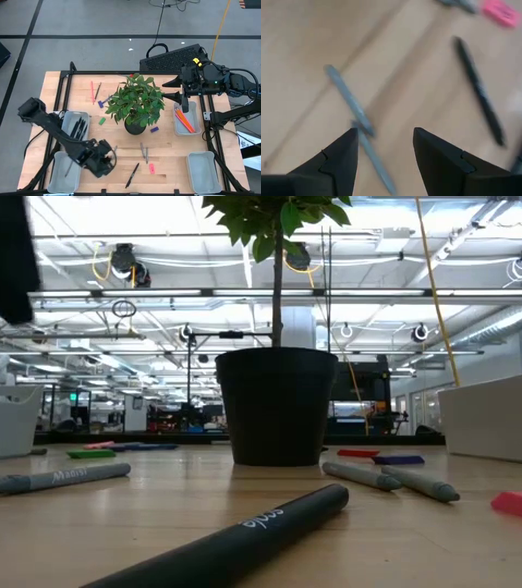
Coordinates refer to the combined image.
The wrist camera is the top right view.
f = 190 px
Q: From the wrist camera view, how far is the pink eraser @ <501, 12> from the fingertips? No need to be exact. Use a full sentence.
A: From the end effector fingertips to the pink eraser @ <501, 12> it is 255 mm.
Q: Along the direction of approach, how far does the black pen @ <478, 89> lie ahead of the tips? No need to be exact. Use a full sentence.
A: Measured along the approach axis, the fingertips are short of the black pen @ <478, 89> by 121 mm.
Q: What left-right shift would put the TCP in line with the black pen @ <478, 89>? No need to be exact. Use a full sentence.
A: Compared with the fingertips, the black pen @ <478, 89> sits off to the side by 122 mm right.
